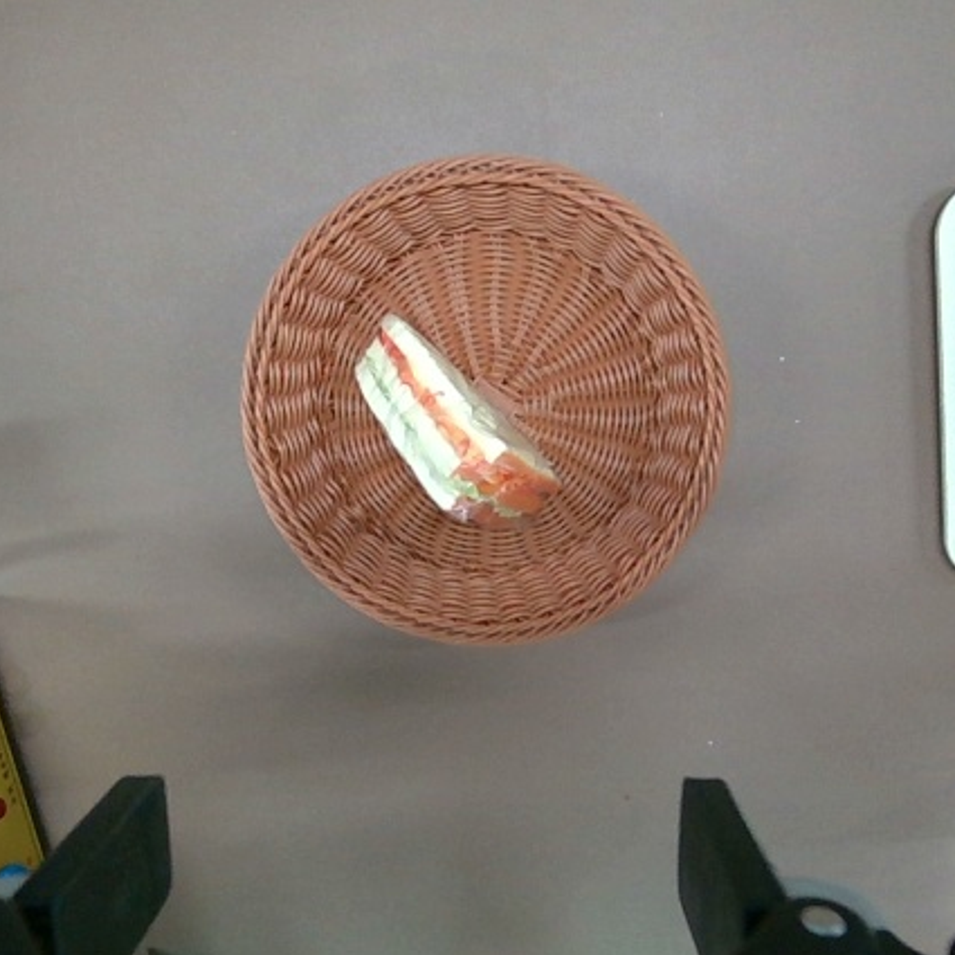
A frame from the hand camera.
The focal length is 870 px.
Question: A puck slides from the basket at <324, 490> horizontally toward the right border of the image. Will it go over the image's central vertical line?
Answer: yes

Question: If the basket at <324, 490> were slid straight up to the top edge of the photo, would it still be in the right half?
Answer: no

